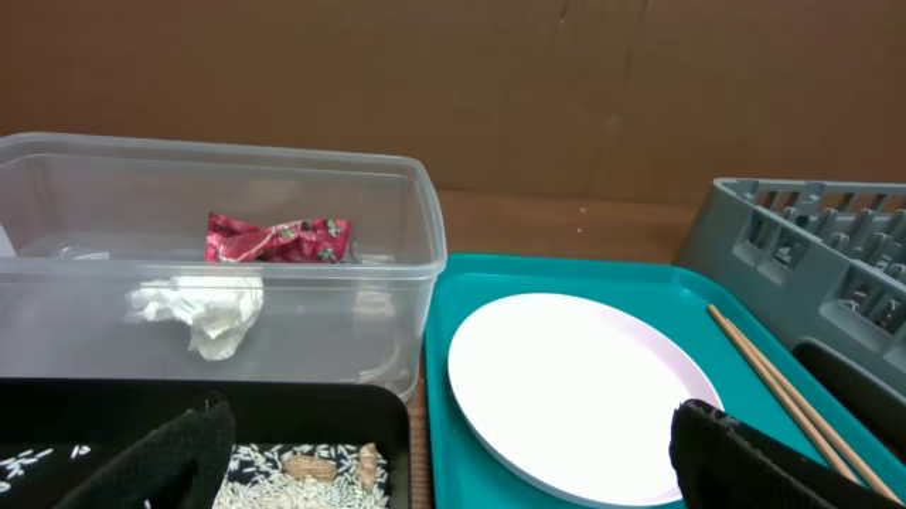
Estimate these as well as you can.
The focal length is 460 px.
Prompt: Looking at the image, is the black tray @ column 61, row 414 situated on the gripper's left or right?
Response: Left.

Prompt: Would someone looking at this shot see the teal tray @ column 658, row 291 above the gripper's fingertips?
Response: Yes.

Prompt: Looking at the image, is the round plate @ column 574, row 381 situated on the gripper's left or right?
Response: Right.

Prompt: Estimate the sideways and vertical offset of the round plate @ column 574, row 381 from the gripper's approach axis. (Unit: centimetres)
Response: Right by 8.7 cm; down by 15.5 cm.

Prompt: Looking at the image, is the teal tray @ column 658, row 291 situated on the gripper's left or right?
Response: Right.

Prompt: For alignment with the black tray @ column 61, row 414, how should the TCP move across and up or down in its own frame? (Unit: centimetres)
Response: Left by 20.6 cm; down by 10.9 cm.

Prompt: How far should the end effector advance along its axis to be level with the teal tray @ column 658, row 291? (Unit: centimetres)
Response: 33.0 cm.

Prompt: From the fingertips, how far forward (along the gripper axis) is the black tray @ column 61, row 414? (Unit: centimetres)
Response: 10.7 cm.

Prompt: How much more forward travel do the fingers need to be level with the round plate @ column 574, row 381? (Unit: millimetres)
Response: 188 mm.

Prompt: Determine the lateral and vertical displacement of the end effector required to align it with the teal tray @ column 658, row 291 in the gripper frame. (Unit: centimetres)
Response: Right by 20.7 cm; down by 16.4 cm.

